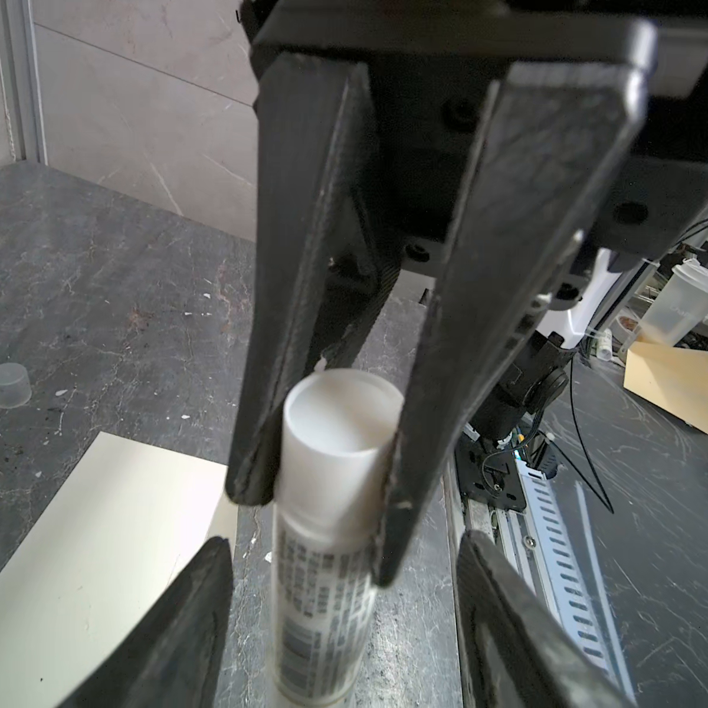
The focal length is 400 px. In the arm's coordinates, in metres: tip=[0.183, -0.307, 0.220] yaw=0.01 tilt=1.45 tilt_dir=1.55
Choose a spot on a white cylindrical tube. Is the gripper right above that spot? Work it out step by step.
White cylindrical tube: pixel (344, 478)
Spot straight below the gripper: (342, 563)
Error right in the image ~ -0.010 m
Error up in the image ~ -0.009 m (as if seen from straight overhead; perspective puts the point's pixel above the landing spot)
Image right, in the arm's axes = (cos(yaw), sin(yaw)) = (cos(0.01), sin(0.01)) = (1.000, 0.010)
Image up, in the arm's axes = (-sin(yaw), cos(yaw)) = (-0.010, 1.000)
Move = error right * image right + error up * image up = -0.010 * (1.000, 0.010) + (-0.009) * (-0.010, 1.000) = (-0.010, -0.009) m
New position = tip + move = (0.183, -0.307) + (-0.010, -0.009) = (0.173, -0.316) m
Length of the move = sqrt((-0.010)**2 + (-0.009)**2) = 0.013 m
Lined up (within 0.02 m)? 0.013 < 0.02, so yes
